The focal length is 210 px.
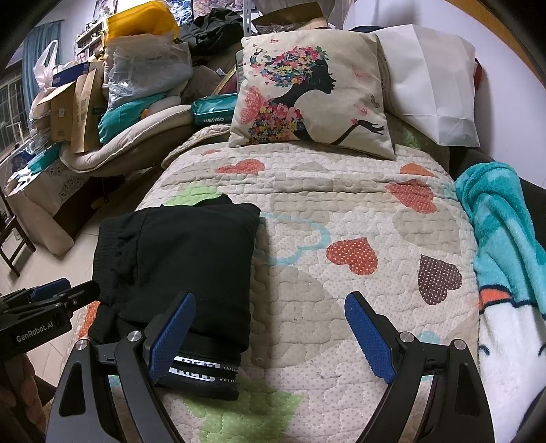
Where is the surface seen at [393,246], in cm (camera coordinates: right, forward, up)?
(15.9, 23.6, -1.5)

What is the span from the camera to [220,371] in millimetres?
112

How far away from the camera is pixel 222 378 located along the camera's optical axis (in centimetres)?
10.9

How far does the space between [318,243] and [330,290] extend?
6.6 centimetres

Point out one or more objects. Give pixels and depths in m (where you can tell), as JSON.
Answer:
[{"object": "blue curtain", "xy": [36, 51]}, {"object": "window", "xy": [12, 112]}, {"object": "white wall", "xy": [505, 112]}, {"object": "cushion", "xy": [307, 92], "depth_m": 0.352}, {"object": "quilted cover", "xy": [341, 211], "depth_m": 0.286}]

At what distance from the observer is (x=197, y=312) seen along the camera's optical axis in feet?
0.441

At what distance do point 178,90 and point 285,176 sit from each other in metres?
0.665

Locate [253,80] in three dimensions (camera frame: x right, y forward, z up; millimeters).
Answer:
(-37, 381, 349)

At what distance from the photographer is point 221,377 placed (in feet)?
0.362

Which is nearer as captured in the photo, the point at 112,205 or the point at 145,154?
the point at 145,154

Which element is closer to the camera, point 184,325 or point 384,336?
point 384,336

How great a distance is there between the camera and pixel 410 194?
296mm

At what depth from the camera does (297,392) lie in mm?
134

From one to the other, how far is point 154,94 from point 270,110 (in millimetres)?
487

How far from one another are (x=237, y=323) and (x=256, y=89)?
0.453 m

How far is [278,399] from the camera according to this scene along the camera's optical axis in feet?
0.427

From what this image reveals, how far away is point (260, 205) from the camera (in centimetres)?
30.3

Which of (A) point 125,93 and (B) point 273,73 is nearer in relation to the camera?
(B) point 273,73
